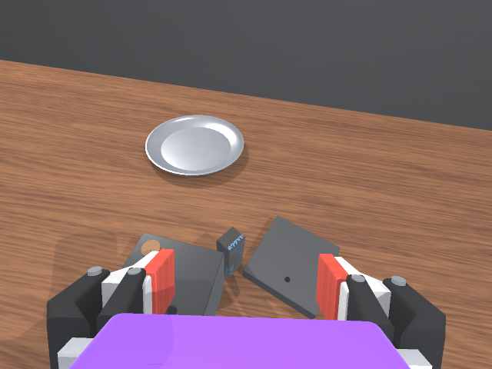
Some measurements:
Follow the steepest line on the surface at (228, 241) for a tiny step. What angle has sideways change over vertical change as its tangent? roughly 90 degrees
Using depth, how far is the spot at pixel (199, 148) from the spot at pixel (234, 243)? roughly 19 cm
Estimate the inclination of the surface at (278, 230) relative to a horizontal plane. roughly 0 degrees
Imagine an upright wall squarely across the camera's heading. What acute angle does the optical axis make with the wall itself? roughly 43 degrees
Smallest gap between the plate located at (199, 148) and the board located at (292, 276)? roughly 9 cm
